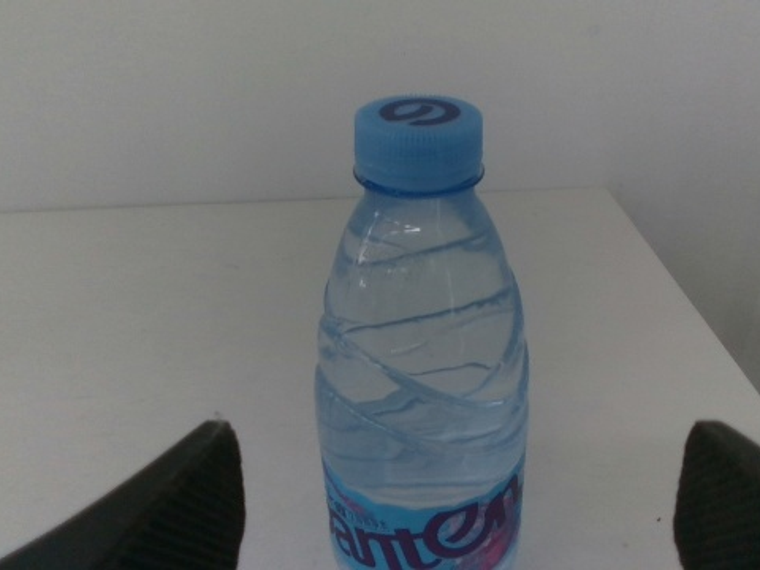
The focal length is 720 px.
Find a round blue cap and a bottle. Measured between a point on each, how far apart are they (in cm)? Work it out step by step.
Round blue cap: pixel (417, 132), depth ≈ 16.1 cm
Bottle: pixel (420, 390), depth ≈ 19.2 cm
Gap across the image ≈ 6.3 cm
Depth gap = 19.2 - 16.1 = 3.1 cm
Straight-line distance = √(gap across the image² + depth gap²) = √(6.3² + 3.1²) = 7.0 cm
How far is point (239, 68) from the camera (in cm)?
48.5
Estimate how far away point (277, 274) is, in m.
0.445
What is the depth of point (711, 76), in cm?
51.6
